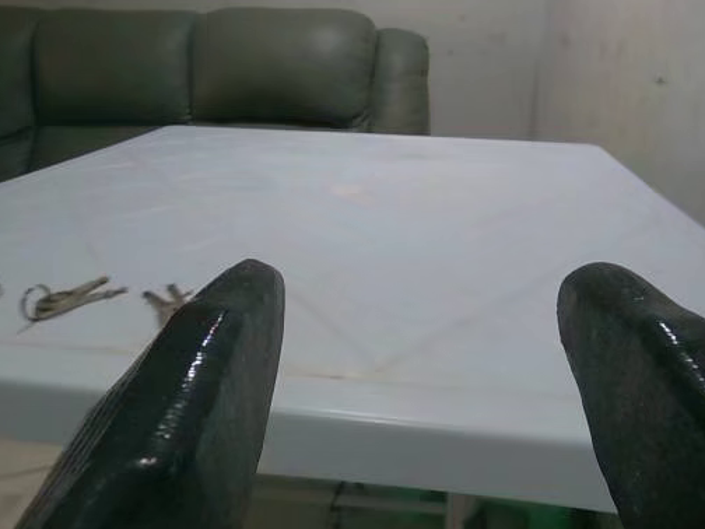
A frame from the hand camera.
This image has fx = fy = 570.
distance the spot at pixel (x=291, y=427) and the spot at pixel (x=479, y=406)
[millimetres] 86mm.
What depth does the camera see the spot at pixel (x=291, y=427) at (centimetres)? 25.9cm.
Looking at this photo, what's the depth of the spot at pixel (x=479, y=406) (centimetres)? 25.8cm.
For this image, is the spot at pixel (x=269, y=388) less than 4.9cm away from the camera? No.
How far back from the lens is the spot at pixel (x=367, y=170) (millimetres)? 736mm.
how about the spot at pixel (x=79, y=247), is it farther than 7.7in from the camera Yes.
